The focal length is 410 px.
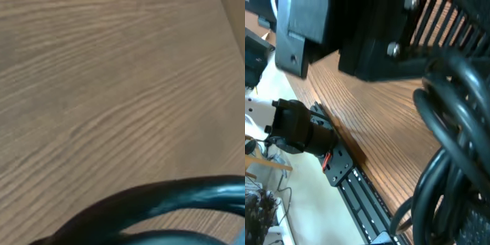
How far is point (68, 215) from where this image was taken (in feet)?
1.34

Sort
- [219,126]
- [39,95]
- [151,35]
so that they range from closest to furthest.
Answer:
[39,95]
[151,35]
[219,126]

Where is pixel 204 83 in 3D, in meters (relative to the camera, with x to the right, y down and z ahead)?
(0.121, -0.060, 0.691)

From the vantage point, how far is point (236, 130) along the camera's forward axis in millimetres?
740

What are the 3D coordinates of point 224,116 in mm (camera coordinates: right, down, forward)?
(156, -7, 716)

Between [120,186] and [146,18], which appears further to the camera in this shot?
[146,18]

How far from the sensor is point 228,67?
0.77 metres

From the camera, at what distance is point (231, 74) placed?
77.2 cm

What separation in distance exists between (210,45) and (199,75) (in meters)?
0.08

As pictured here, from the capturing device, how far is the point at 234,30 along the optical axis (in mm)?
815

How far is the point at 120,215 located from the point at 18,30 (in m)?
0.37

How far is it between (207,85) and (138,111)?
0.19 metres

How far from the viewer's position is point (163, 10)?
0.64m

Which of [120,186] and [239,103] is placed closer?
[120,186]

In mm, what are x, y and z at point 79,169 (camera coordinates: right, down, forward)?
(-46, 50, 435)

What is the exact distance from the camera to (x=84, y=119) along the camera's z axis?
0.46 meters

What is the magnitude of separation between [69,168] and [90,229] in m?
0.35

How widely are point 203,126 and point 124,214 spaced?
0.59 metres

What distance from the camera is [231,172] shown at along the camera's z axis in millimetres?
694

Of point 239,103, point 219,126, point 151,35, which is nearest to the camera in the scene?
point 151,35

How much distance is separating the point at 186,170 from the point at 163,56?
0.535 ft

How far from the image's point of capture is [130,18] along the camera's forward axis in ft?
1.89

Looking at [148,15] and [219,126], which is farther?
[219,126]
